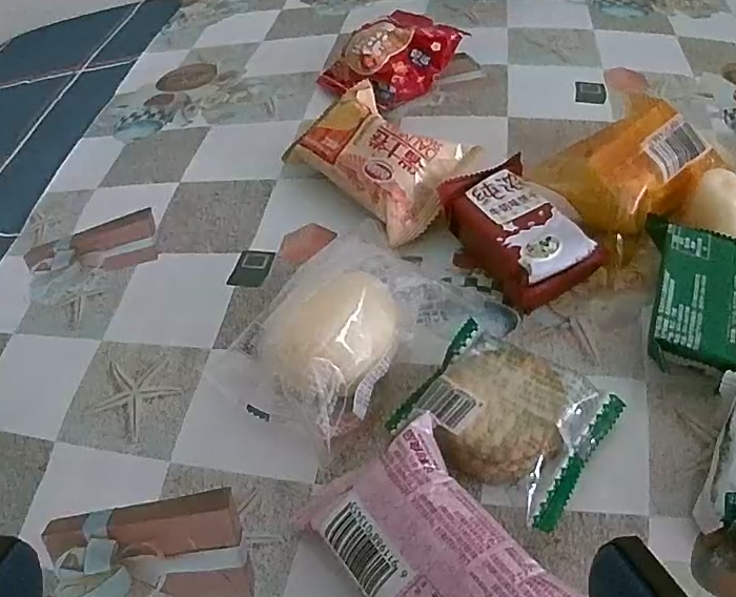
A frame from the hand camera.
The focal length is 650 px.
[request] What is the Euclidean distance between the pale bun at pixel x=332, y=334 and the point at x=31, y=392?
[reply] 17.3 cm
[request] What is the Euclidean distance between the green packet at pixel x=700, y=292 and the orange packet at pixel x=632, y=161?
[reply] 7.1 cm
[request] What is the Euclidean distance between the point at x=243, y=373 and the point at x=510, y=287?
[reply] 12.6 cm
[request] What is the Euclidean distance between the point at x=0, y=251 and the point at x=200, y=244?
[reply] 15.8 cm
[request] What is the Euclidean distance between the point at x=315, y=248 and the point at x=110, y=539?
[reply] 17.6 cm
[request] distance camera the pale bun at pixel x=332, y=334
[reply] 25.2 cm
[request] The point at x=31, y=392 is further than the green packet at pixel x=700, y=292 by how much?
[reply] 5.3 cm
